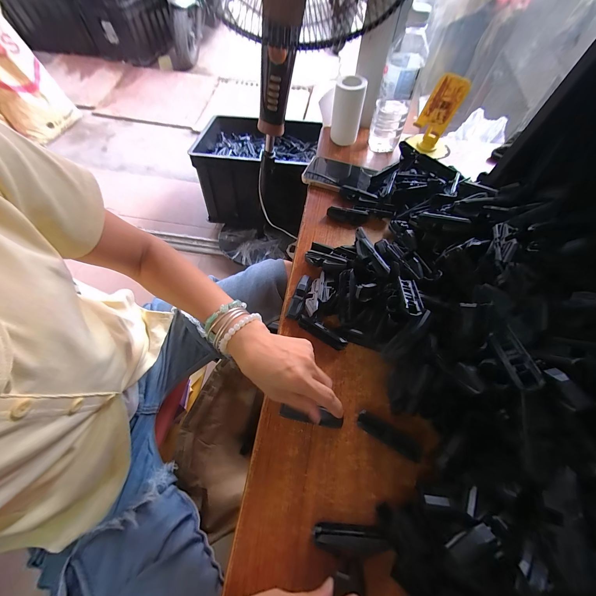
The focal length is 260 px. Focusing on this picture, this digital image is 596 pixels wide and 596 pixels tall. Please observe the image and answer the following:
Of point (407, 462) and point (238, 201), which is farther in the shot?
point (238, 201)

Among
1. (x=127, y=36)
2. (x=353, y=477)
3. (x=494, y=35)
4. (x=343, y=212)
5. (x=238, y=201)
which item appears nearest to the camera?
(x=353, y=477)

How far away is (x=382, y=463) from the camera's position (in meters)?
0.293

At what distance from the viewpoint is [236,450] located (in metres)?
0.615

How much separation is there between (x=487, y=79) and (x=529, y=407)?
6.630 ft

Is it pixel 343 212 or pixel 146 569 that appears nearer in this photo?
pixel 146 569

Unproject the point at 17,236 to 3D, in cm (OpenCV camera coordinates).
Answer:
(-20.7, -4.5, 19.0)

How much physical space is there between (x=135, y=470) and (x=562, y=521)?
18.89 inches

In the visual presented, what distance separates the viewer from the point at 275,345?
28.9cm

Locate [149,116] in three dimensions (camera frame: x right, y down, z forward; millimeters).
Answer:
(-1063, -1294, 1837)

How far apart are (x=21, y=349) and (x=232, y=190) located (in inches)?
43.36

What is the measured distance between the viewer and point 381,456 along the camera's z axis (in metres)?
0.296

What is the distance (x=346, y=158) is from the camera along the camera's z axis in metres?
0.556

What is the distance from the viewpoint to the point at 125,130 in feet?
5.413

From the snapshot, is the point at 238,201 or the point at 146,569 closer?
the point at 146,569

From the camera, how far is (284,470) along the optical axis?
0.943 ft

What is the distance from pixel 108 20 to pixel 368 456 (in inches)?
112.35

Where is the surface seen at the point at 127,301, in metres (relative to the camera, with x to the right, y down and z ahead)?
(-0.290, 0.006, 0.439)

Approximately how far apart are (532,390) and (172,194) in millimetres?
1545

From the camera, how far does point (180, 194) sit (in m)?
1.339

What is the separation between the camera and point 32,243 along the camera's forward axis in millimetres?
200

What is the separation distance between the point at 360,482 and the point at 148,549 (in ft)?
0.914

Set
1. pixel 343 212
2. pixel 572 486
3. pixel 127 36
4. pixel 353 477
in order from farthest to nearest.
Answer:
pixel 127 36 → pixel 343 212 → pixel 353 477 → pixel 572 486
